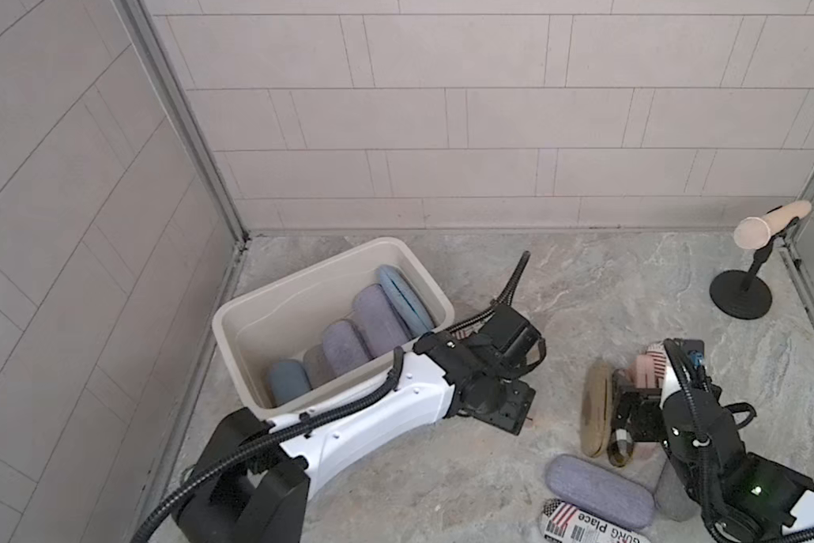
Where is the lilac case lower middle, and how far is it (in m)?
(343, 347), 0.952 m
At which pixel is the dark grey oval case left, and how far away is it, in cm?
(318, 365), 97.3 cm
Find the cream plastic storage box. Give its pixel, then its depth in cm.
(277, 322), 91.5 cm
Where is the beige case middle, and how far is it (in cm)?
(597, 431), 87.9 cm
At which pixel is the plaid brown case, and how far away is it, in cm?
(620, 445), 86.4 cm
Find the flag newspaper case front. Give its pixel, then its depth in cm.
(575, 531), 80.9 cm
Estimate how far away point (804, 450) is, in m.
0.919
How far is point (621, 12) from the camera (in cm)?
91.8
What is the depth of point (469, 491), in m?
0.878
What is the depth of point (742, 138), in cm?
109.7
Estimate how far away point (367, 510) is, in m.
0.858
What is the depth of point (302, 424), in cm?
46.9
